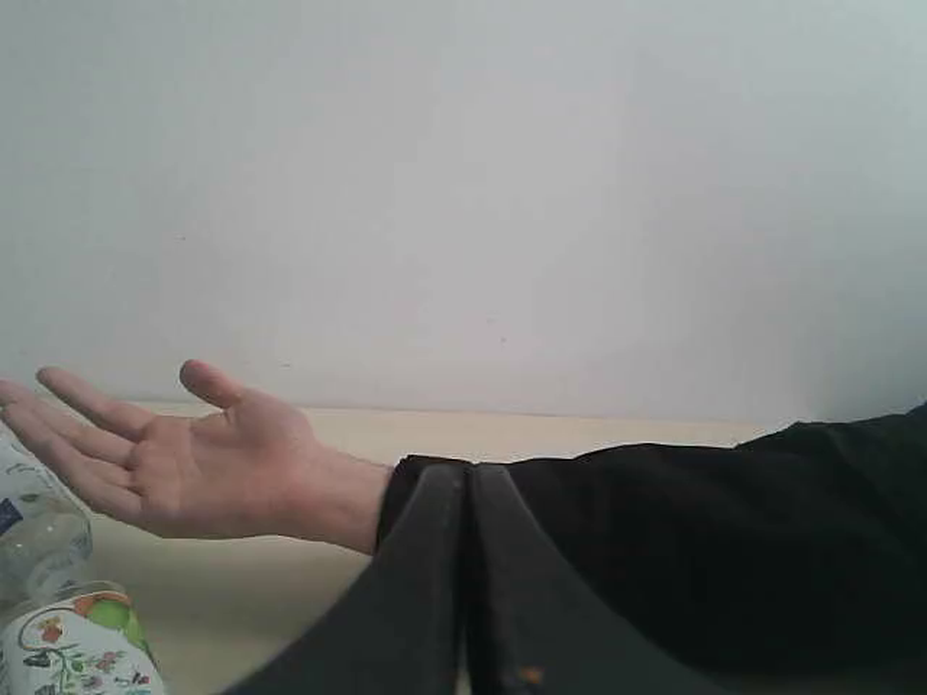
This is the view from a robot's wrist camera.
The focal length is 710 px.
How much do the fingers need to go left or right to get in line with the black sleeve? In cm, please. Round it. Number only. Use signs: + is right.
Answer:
13
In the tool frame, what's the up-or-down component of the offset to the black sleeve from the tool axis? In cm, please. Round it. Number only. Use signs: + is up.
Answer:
-13
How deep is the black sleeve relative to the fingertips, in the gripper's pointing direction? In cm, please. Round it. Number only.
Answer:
15
